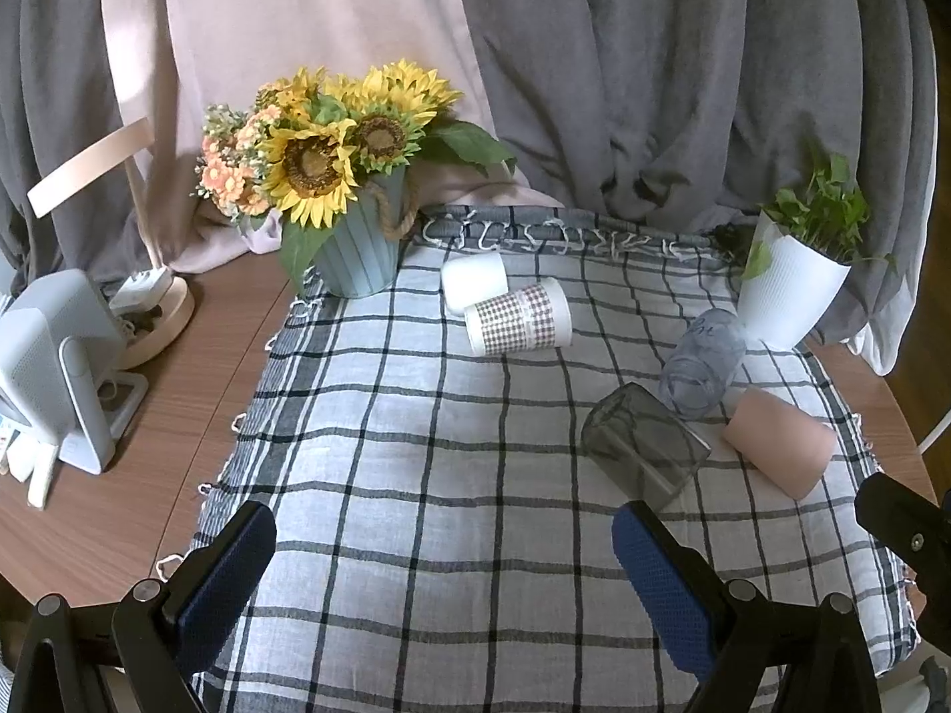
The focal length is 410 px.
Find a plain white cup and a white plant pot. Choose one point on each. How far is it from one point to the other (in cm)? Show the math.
Plain white cup: pixel (472, 279), depth ~ 41.3 cm
White plant pot: pixel (787, 282), depth ~ 34.2 cm
Offset in the image plane ~ 37.3 cm
Depth offset = 41.3 - 34.2 = 7.1 cm
Total distance = sqrt(offset in the image plane**2 + depth offset**2) = sqrt(37.3**2 + 7.1**2) = 38.0 cm
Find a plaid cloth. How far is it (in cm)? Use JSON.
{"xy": [442, 619], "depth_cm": 25.2}
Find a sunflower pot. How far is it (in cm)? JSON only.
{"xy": [357, 261], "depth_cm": 44.2}
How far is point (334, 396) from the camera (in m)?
0.385
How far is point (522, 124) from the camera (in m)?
0.483
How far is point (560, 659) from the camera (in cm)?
22.6
